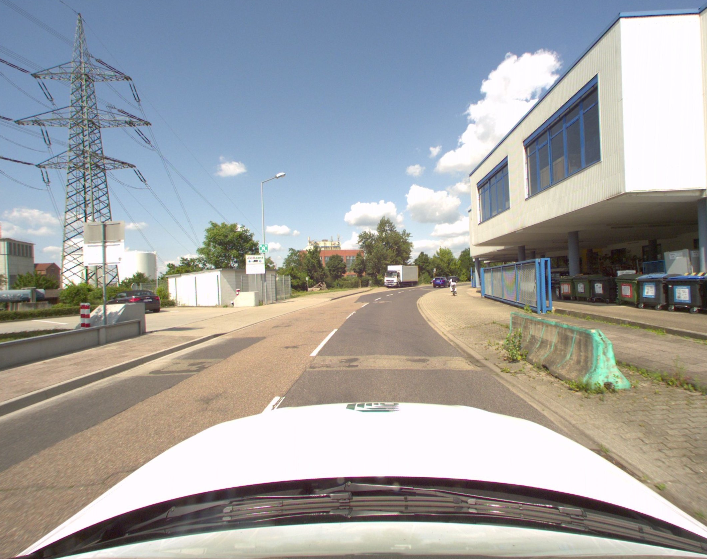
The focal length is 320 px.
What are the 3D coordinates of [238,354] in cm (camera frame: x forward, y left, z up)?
(728, 254, -164)

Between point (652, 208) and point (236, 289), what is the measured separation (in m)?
25.7

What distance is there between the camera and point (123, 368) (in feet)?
21.4

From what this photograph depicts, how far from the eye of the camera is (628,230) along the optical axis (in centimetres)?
2240

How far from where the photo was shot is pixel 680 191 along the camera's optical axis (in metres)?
11.1

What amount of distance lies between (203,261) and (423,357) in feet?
150

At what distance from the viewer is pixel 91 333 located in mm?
8320

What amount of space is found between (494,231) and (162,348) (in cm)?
2217

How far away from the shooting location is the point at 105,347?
8.19 metres

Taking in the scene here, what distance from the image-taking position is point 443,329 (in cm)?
997

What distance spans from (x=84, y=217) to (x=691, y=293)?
74.3 m

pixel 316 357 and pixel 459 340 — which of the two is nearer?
pixel 316 357

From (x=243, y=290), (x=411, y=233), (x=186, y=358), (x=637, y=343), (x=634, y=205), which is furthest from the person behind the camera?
(x=411, y=233)

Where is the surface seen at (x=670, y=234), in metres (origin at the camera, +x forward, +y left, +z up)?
(26.28, -27.07, 3.76)

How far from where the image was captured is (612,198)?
11.9m

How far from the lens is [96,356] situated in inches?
286

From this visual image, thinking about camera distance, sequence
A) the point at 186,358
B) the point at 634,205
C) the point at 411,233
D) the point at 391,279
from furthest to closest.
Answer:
the point at 411,233 → the point at 391,279 → the point at 634,205 → the point at 186,358

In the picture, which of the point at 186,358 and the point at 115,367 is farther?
the point at 186,358

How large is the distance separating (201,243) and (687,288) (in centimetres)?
4817

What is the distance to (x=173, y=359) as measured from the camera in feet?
23.4

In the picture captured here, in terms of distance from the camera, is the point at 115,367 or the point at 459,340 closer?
the point at 115,367

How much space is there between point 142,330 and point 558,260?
44952 millimetres

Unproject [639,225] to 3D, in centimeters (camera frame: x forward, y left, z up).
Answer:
(1883, -1739, 327)
